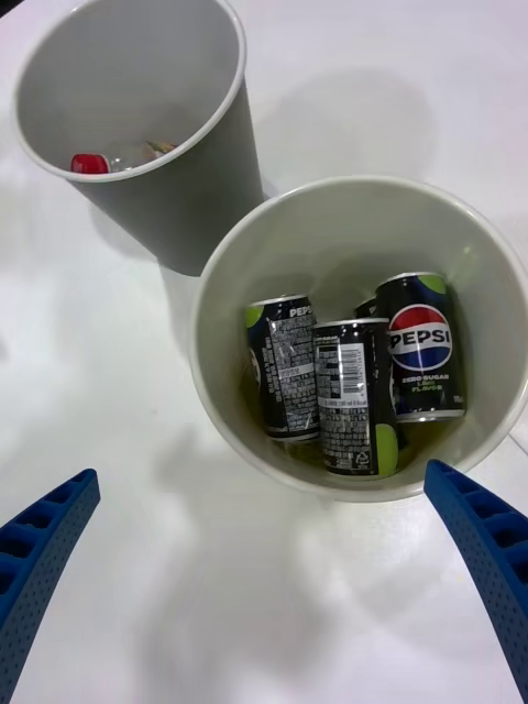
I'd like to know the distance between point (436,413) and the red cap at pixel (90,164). That's roughly 15.4 inches.
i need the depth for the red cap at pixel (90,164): Maybe 16.8 inches.
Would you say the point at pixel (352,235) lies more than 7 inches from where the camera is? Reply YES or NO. YES
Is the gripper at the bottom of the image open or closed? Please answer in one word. Open
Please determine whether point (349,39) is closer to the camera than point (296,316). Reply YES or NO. NO
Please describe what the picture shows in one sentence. The picture shows two bins on a white surface, one holding several black Pepsi cans and the other containing an item with a red cap, with the blue fingers of a gripper visible at the lower edges.
